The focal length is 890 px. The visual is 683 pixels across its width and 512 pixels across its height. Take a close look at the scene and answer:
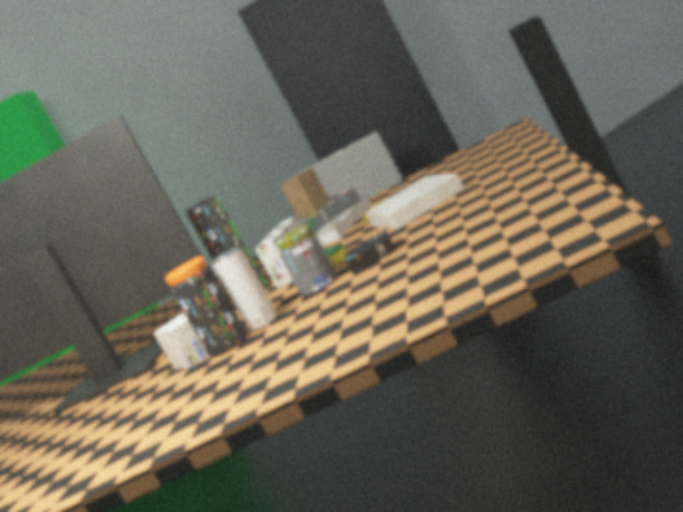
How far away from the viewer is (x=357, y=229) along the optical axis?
6.054ft

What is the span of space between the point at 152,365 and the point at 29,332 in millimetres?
268

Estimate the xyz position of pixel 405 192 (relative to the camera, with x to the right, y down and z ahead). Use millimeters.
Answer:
(126, -125, 1759)

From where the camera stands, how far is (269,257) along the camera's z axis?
1.678 meters

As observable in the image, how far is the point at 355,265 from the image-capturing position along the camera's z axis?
58.46 inches

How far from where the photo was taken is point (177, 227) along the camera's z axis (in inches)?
63.48

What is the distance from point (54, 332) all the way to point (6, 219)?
23.1cm

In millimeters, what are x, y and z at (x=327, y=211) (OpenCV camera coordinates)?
(-33, -96, 1941)

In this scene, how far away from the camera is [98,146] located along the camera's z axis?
1.588m

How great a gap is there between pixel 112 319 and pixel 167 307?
477 mm

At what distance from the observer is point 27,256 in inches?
64.29

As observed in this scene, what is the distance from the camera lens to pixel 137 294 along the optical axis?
165.7 cm

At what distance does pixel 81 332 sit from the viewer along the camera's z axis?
1.662 m

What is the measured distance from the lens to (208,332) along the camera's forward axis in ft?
4.651

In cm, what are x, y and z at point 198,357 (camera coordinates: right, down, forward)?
(-23.3, 16.4, 146.7)
